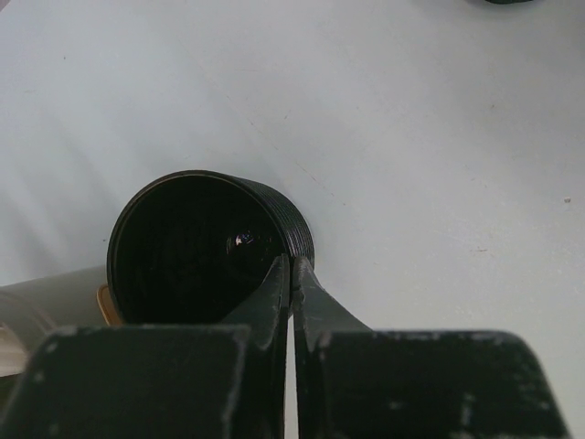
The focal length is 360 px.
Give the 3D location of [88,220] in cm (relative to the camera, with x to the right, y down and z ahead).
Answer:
(-19.1, -0.1, 32.6)

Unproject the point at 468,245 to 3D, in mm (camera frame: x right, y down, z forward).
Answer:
(131, 18, 270)

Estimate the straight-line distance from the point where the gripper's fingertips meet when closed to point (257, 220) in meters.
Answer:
0.118

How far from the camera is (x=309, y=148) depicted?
0.289m

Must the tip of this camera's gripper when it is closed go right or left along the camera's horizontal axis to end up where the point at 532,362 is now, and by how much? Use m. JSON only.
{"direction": "right", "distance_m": 0.024}

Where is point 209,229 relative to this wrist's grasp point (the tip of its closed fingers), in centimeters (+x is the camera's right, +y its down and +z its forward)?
(-5.7, -1.3, 9.6)

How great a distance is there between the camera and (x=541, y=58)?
258mm

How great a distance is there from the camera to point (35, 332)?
0.576 feet

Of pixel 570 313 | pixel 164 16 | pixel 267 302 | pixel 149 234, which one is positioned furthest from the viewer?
pixel 164 16

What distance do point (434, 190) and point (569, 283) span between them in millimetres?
118

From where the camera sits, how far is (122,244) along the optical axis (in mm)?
184

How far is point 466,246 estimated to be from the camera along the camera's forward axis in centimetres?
27.0

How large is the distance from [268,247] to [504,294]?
18.1 centimetres

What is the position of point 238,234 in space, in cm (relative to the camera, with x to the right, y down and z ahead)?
(-4.3, 0.9, 26.5)

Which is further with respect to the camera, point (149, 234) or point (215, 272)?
point (215, 272)

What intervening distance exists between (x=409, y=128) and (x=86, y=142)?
28.3 cm

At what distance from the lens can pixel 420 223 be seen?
0.276 m

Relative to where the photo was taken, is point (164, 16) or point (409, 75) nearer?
point (409, 75)

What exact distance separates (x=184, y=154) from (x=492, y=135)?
0.247 m

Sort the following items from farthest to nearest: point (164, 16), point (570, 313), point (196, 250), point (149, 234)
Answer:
1. point (164, 16)
2. point (570, 313)
3. point (196, 250)
4. point (149, 234)

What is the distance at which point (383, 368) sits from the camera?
1.27 inches

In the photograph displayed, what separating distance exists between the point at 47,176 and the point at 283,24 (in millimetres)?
257

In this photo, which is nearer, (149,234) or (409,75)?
(149,234)

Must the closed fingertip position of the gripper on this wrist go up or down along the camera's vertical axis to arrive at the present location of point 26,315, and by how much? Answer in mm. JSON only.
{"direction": "down", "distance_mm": 29}

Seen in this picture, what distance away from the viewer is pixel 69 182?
1.076 feet

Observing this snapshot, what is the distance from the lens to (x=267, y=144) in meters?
0.295

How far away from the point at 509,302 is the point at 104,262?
0.340 m
